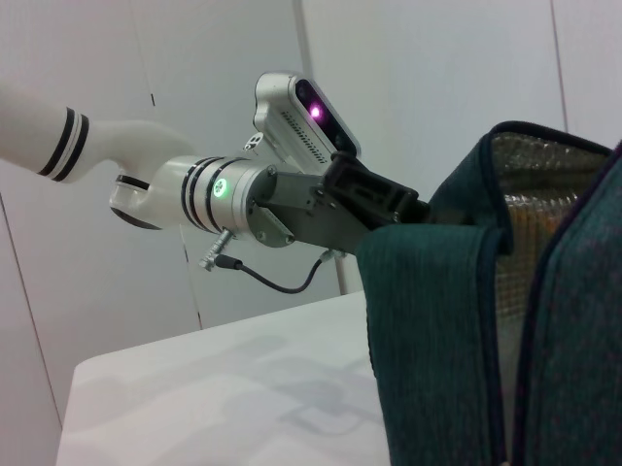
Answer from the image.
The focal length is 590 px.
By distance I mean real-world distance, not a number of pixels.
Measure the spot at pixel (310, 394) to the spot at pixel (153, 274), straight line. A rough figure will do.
100 centimeters

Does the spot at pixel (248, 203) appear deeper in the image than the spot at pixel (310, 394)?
Nope

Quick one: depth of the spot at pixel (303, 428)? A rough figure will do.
46 centimeters

